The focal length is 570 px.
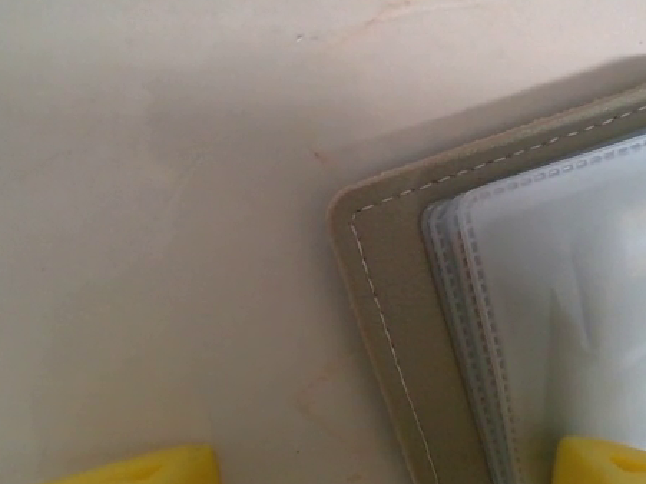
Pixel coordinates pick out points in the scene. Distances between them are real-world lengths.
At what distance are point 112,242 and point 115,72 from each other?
2.3 cm

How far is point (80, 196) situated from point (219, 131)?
2.1 centimetres

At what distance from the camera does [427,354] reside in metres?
0.087

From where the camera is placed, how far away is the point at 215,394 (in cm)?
8.9

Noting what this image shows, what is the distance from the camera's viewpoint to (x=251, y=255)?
0.085m

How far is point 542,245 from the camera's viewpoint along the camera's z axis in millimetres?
81

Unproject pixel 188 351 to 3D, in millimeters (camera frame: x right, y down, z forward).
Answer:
(-20, 17, 87)

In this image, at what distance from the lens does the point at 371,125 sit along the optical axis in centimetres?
8.3

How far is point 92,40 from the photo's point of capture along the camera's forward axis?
7.8cm

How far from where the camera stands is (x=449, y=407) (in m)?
0.089

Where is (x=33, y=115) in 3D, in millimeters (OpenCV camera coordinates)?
(-38, -17, 79)

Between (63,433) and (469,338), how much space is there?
6.3cm

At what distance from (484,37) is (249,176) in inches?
1.60

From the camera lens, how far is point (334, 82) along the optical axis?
82mm

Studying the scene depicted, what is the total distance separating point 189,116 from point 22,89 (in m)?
0.021

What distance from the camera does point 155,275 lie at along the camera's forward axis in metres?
0.084

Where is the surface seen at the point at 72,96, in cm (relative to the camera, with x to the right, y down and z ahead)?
(-3.3, -1.9, 7.9)
